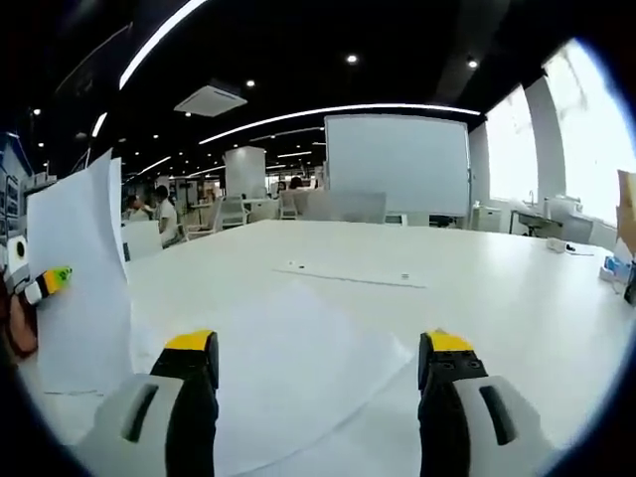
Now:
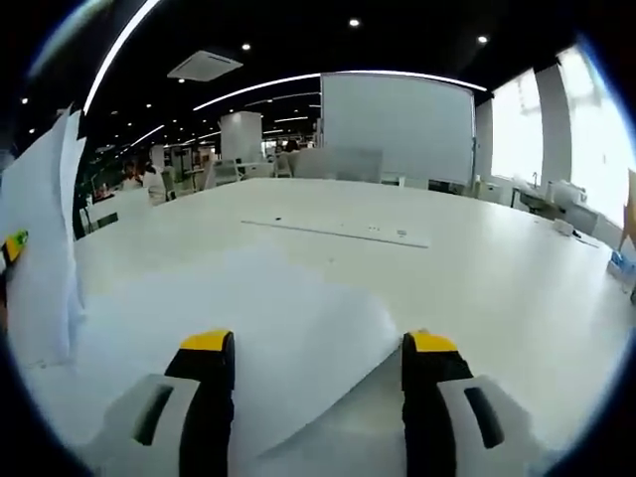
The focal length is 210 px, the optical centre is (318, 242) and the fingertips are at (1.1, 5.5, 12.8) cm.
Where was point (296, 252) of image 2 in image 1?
[324, 297]
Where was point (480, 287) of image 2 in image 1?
[486, 316]
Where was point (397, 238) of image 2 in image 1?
[403, 280]
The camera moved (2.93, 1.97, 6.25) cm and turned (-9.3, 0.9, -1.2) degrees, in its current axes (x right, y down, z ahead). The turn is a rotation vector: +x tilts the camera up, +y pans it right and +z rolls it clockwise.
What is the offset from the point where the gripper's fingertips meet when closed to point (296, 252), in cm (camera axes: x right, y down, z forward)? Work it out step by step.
In image 1: (324, 297)
Lens distortion: small
Without the rotation = (324, 297) rotated by (9.3, -0.9, 1.2) degrees = (320, 262)
Parallax in x = 320 - 296 = 24 px
Pixels from centre = 320 - 318 = 2 px
Depth = (focal length * move right - pixels from centre * move ahead) / parallax = (210 * 2.93 - 2 * 6.25) / 24 = (615.3 - 12.5) / 24 = 602.8 / 24 = 25.1 cm
Right of the camera = (x - centre x) * depth / focal length = (296 - 318) * 25.1 / 210 = -2.6 cm
Down from the camera = (y - centre y) * depth / focal length = (252 - 242) * 25.1 / 210 = 1.2 cm
From the fingertips = (right, down, depth) - fingertips = (-2.6, 1.2, 25.1) - (1.1, 5.5, 12.8) = (-3.7, -4.3, 12.3) cm
Would the fingertips close on that exact spot? no
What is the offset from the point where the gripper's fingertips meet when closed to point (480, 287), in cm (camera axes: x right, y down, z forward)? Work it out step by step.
In image 1: (486, 316)
Lens distortion: too large to triangulate
Depth by eye ≈ 16.4 cm
Right of the camera ≈ 16.6 cm
Down from the camera ≈ 4.7 cm
From the fingertips = (right, down, depth) - fingertips = (16.6, 4.7, 16.4) - (1.1, 5.5, 12.8) = (15.5, -0.8, 3.6) cm
Would the fingertips close on that exact spot? no
